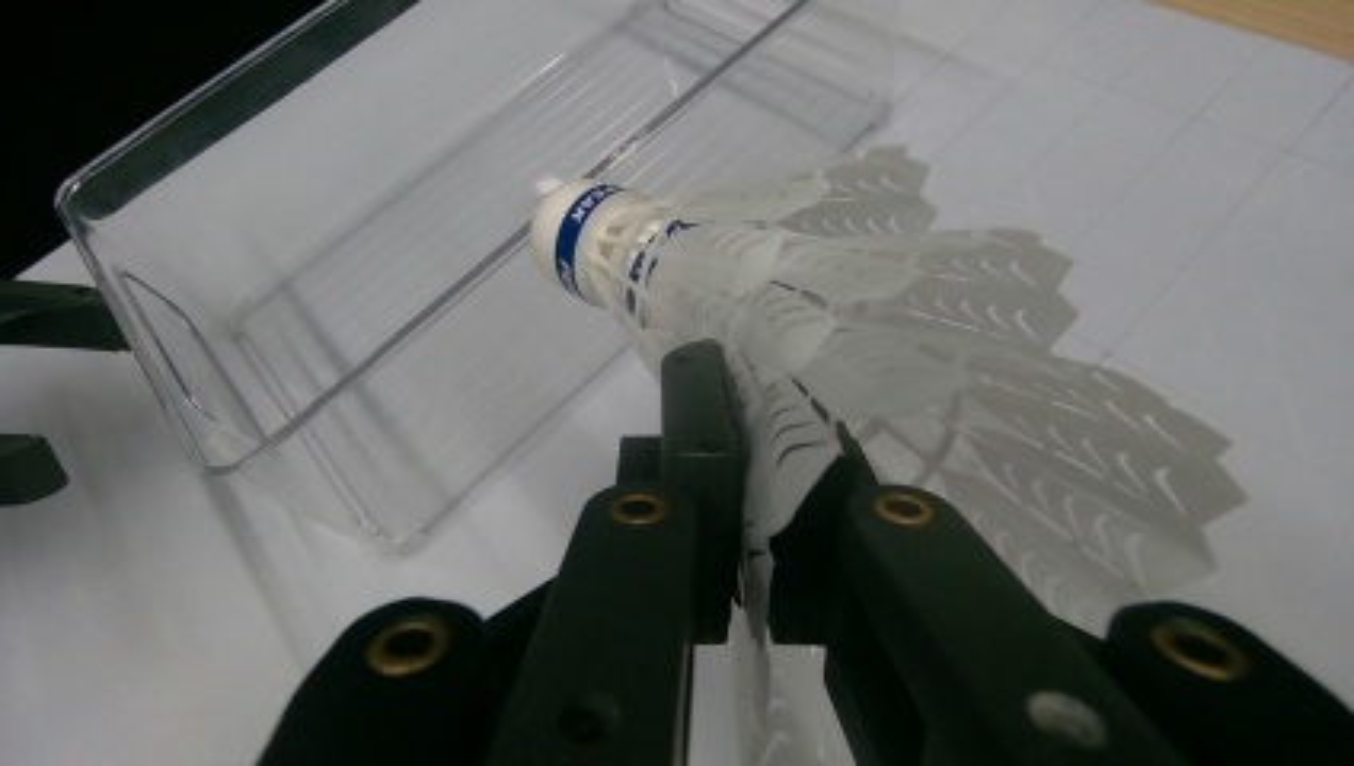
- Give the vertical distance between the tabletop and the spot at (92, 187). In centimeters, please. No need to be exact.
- Its height is 8cm.
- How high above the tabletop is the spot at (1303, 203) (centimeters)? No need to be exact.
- It's 0cm up.
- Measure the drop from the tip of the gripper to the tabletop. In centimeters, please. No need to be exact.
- The tips are 10cm up.
